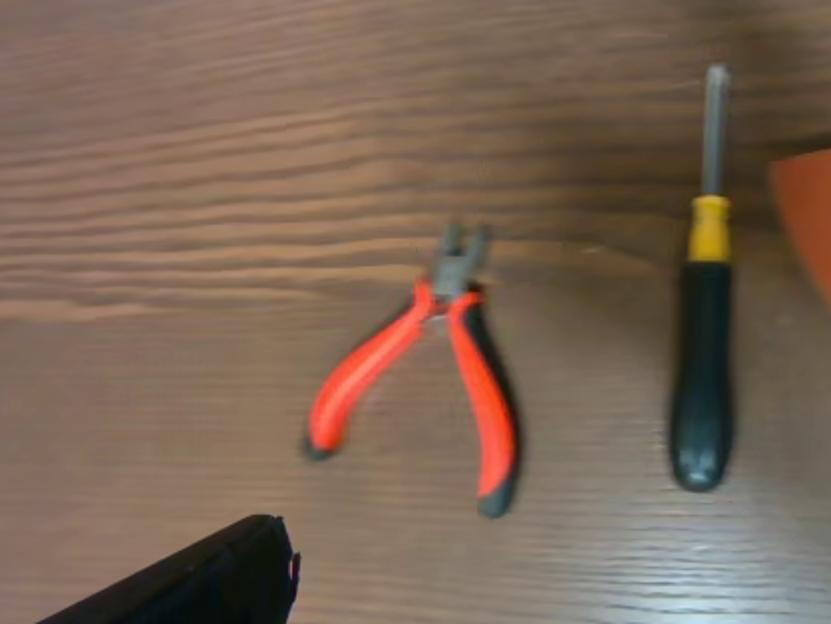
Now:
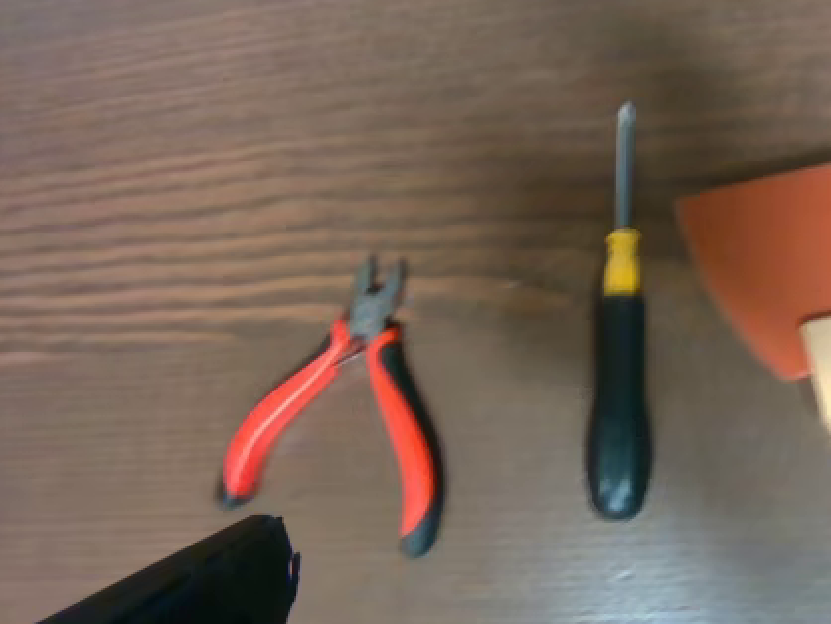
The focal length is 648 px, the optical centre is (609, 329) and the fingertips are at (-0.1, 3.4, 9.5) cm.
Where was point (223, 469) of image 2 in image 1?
[309, 424]
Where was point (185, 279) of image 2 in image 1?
[277, 238]
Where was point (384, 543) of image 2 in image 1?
[463, 502]
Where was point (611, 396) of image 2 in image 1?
[694, 366]
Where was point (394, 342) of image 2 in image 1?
[476, 305]
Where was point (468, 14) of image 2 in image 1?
out of view
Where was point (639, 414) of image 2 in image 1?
[722, 385]
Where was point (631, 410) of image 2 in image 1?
[714, 381]
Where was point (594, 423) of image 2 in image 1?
[677, 393]
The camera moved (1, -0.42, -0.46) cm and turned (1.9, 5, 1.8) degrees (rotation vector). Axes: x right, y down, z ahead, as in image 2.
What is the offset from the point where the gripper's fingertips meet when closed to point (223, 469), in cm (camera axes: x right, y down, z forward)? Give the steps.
In image 1: (309, 424)
Lens distortion: small, but the parallax is too slight for a reliable depth
Estimated depth ≈ 24.3 cm
Right of the camera = (x − centre x) × depth ÷ focal length = (223 − 609) × 24.3 ÷ 648 = -14.5 cm
Down from the camera = (y − centre y) × depth ÷ focal length = (469 − 329) × 24.3 ÷ 648 = 5.2 cm
From the fingertips = (right, down, depth) − fingertips = (-14.5, 5.2, 24.3) − (-0.1, 3.4, 9.5) = (-14.4, 1.8, 14.8) cm
Between the fingers? no
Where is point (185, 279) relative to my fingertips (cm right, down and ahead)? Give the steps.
In image 1: (277, 238)
Lens distortion: small, but the parallax is too slight for a reliable depth
Estimated depth ≈ 26.7 cm
Right of the camera ≈ -17.7 cm
Down from the camera ≈ -2.1 cm
From the fingertips = (right, down, depth) − fingertips = (-17.7, -2.1, 26.7) − (-0.1, 3.4, 9.5) = (-17.6, -5.5, 17.2) cm
Between the fingers? no
